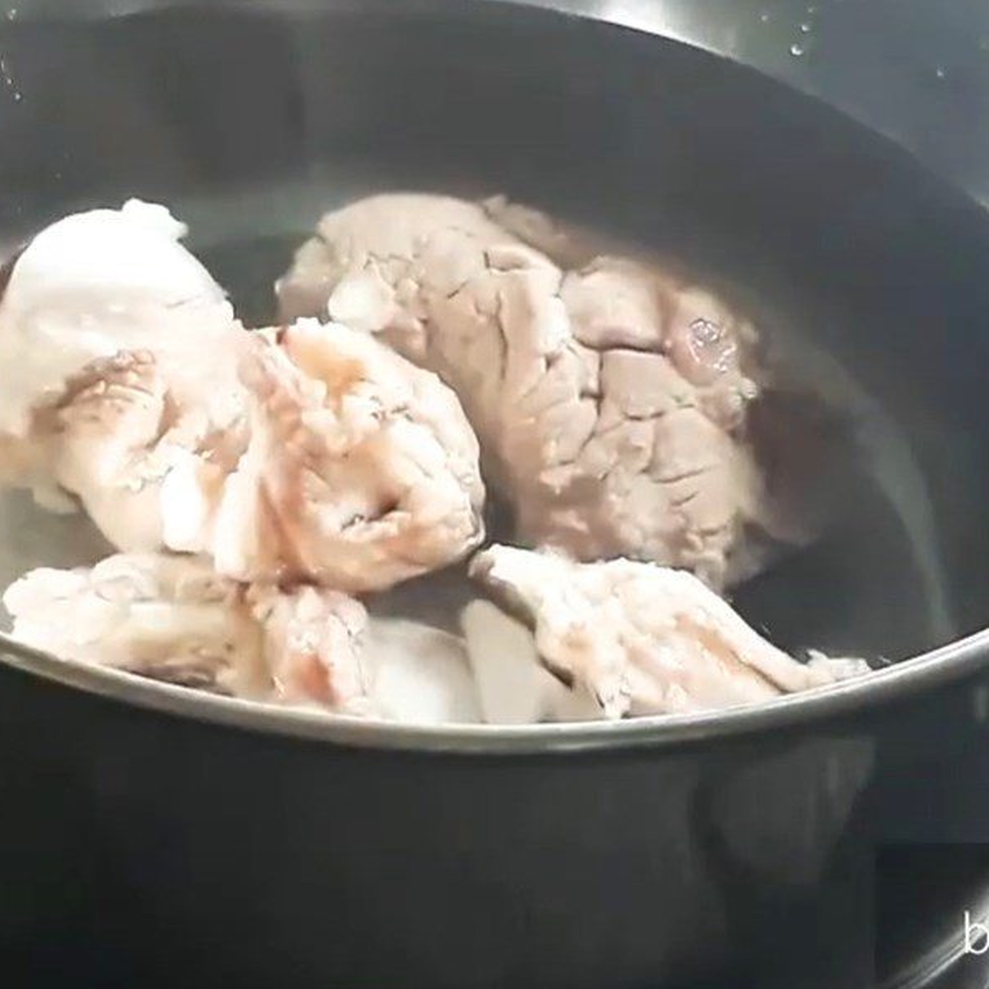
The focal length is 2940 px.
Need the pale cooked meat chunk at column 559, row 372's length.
~10.9 cm.
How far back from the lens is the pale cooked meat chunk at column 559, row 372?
~59.2 cm.
